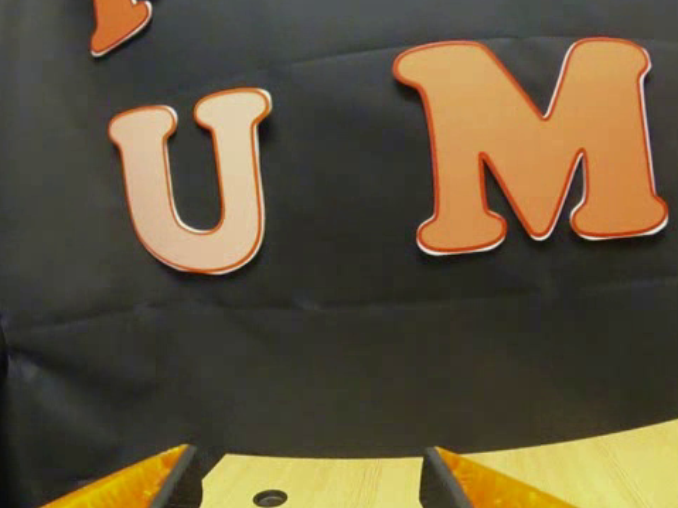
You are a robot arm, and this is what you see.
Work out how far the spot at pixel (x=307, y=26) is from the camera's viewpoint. It's about 56 centimetres away.
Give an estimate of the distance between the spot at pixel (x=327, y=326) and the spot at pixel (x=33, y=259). I'd say 53 centimetres.
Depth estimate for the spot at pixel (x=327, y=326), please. Roughly 64 centimetres.
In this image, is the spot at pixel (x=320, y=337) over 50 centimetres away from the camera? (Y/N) Y.
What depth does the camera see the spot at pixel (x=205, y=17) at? Close to 59 centimetres.
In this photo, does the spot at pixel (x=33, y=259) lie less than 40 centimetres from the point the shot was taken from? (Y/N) N.
